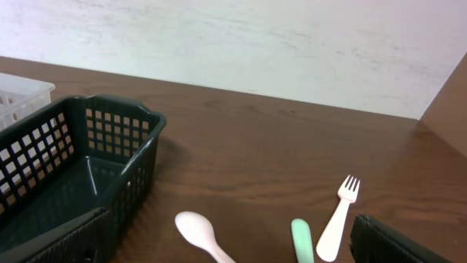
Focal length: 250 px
After a horizontal flip (left swapped with right), which half of the image would the fork at (329,242) be in, left or right?

Left.

If every pixel's x were replaced by width minus x, which side would the fork at (329,242) land on, right or left?

Left.

